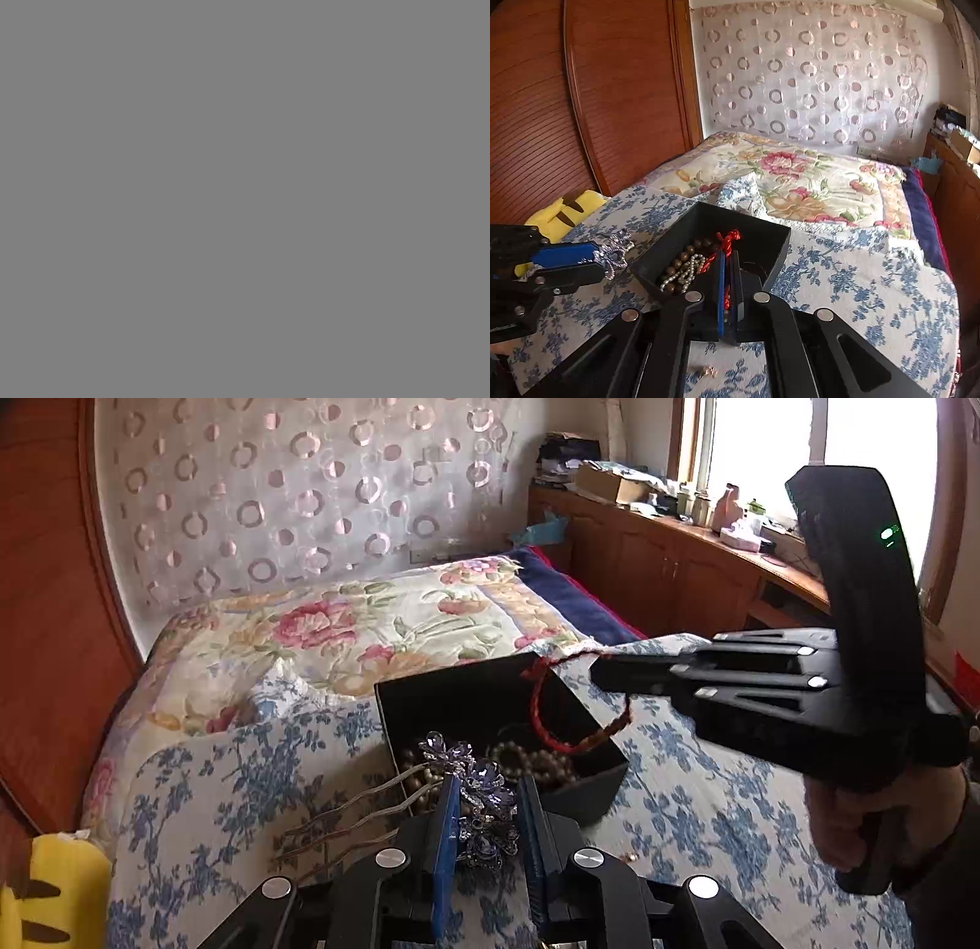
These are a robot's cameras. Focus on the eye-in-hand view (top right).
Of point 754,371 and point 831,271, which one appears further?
point 831,271

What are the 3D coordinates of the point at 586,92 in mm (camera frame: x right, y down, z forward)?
(-645, -481, 618)

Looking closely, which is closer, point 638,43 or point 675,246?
point 675,246

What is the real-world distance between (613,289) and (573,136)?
31.85 inches

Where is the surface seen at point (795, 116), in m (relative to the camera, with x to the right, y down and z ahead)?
(0.602, -0.821, 1.840)

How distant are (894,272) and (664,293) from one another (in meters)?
0.286

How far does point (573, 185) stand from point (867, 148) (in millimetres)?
2292

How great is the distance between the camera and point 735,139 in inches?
53.39

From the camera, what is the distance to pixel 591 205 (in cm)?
55.5

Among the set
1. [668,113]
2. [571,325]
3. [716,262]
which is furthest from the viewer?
[668,113]

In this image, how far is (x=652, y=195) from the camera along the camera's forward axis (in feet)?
1.302

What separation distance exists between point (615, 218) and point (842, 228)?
67.3cm

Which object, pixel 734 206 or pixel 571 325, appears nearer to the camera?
pixel 571 325

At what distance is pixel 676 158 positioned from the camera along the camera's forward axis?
1134 mm

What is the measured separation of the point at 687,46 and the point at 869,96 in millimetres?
1887

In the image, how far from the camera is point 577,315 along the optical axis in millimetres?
175

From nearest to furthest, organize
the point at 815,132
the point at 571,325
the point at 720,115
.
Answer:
the point at 571,325
the point at 815,132
the point at 720,115

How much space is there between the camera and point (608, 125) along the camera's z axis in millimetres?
789

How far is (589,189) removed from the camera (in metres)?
0.797

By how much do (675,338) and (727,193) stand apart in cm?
73.1

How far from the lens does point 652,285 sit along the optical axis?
16.5 centimetres

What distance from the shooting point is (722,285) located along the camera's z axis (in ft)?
0.285

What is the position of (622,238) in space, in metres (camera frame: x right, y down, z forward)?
(-0.092, 0.032, 0.146)
